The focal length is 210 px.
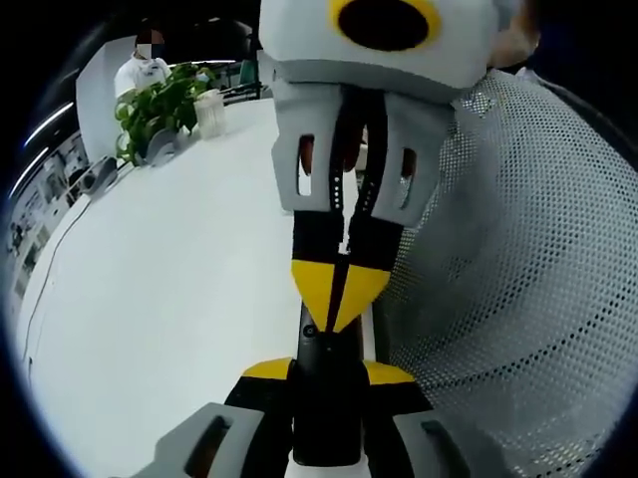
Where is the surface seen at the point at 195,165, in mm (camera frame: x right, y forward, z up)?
(-268, 328, 188)

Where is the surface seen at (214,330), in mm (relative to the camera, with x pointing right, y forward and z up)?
(-86, 134, -53)

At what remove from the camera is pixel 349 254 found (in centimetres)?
9.6

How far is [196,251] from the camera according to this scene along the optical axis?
0.183 meters

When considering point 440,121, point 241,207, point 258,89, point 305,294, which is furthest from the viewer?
point 258,89

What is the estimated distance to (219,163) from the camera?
322 mm

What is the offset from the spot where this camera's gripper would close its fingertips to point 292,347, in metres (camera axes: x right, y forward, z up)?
(-0.022, 0.007, -0.008)

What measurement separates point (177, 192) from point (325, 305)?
31.6 cm

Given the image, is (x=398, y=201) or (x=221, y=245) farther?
(x=221, y=245)

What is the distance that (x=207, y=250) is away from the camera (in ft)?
0.605

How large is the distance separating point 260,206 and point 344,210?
97 millimetres

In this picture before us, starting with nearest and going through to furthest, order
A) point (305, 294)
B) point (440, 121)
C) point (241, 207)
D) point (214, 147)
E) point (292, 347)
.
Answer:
1. point (440, 121)
2. point (305, 294)
3. point (292, 347)
4. point (241, 207)
5. point (214, 147)

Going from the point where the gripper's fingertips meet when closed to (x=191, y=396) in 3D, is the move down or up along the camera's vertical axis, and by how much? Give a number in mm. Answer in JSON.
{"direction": "down", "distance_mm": 44}

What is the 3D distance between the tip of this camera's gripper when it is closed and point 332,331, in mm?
9

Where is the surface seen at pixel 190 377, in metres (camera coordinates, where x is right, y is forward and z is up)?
(-0.098, 0.107, -0.084)

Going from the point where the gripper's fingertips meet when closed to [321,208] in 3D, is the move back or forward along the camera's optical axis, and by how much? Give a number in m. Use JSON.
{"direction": "back", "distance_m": 0.035}

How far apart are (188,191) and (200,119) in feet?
1.052

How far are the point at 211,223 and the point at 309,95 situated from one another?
193mm

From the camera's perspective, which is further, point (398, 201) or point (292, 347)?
point (292, 347)

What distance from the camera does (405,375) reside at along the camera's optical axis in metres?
0.080

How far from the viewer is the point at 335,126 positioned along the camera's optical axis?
2.92 inches

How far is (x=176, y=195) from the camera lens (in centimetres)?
25.6

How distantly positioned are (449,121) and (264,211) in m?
0.202

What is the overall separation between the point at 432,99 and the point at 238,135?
53.9cm

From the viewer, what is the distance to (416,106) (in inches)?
2.58

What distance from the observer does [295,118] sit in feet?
0.239

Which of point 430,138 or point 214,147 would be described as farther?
point 214,147
